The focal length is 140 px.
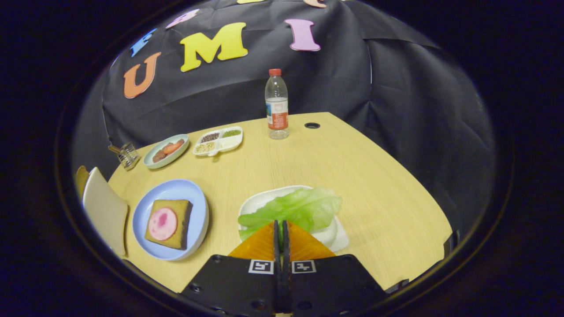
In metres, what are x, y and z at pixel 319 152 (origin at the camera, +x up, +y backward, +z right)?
(0.028, -0.361, 0.087)

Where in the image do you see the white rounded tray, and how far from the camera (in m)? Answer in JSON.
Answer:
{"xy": [339, 237], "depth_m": 0.158}

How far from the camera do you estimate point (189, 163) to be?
1.164 feet

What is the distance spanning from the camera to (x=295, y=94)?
0.681 m

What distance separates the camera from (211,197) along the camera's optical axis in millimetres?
247

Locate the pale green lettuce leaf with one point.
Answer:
(295, 209)

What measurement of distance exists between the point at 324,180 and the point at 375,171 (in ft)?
0.439

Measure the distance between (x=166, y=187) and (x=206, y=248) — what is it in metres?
0.199

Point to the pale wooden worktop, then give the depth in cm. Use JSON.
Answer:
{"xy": [374, 176], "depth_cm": 26.8}

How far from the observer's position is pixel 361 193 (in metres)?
0.233

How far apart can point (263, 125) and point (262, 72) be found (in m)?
0.347

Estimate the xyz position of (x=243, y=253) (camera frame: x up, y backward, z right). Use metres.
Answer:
(-0.074, -0.075, -0.030)

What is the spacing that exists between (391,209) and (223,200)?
0.313m

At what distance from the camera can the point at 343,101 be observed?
75.3cm

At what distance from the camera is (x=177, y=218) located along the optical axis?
171mm

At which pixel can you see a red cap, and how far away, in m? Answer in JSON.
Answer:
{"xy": [275, 72], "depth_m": 0.298}

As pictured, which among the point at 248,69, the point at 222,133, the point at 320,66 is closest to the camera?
the point at 222,133

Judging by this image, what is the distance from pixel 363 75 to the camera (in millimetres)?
582

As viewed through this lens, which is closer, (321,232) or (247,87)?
(321,232)

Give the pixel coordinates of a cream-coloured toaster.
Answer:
(103, 211)

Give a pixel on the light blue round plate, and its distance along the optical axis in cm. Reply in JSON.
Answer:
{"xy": [200, 211], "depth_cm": 20.3}

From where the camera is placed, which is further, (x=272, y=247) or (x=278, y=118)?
(x=278, y=118)

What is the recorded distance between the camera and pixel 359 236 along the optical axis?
157mm
